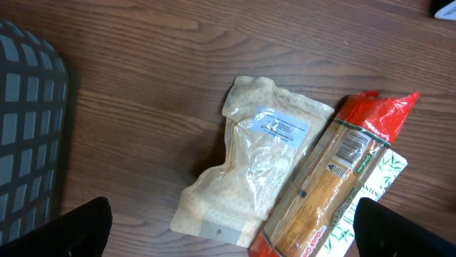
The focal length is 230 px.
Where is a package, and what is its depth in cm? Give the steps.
Pixel: (276, 118)
Edges: (217, 239), (286, 91)
Apparent size = sqrt((286 - 217)^2 + (239 - 91)^2) = 163 px
Actual size ≈ 21.8 cm
Distance from the camera = focal length * actual size / apparent size = 230 * 21.8 / 163 = 30.8 cm
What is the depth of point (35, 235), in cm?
6.5
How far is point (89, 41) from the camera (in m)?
0.301
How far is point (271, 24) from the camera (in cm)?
30.6
